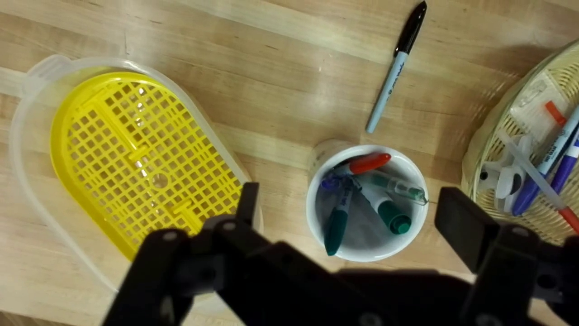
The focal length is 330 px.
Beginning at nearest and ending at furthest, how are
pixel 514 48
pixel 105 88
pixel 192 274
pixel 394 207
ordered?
pixel 192 274, pixel 394 207, pixel 105 88, pixel 514 48

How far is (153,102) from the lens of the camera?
1.117ft

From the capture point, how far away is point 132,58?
0.340 m

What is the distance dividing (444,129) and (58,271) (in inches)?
18.76

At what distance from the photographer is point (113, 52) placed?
338 mm

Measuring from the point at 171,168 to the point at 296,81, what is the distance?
6.36 inches

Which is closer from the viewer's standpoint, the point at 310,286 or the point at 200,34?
the point at 310,286

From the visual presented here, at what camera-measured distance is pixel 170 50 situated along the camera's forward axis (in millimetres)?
340

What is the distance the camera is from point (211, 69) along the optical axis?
345mm

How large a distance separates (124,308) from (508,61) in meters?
0.415

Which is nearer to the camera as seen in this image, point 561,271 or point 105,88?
point 561,271

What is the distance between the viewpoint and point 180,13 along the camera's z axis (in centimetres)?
33.3

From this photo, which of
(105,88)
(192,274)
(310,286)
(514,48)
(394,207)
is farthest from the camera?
(514,48)

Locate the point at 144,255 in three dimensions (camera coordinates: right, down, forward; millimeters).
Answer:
(-43, 27, 98)

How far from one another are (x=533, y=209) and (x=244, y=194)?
1.213 feet

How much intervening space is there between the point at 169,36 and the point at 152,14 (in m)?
0.026

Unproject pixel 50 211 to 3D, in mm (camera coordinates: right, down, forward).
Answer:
(-270, 54, 375)

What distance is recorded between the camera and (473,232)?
0.131m

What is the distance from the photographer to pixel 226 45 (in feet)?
1.118

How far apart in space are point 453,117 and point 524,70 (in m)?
0.089

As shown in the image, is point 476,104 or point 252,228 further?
point 476,104

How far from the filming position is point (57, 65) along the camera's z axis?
0.910 feet

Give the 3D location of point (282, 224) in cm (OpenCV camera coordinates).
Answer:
(-0.8, 7.1, 38.6)
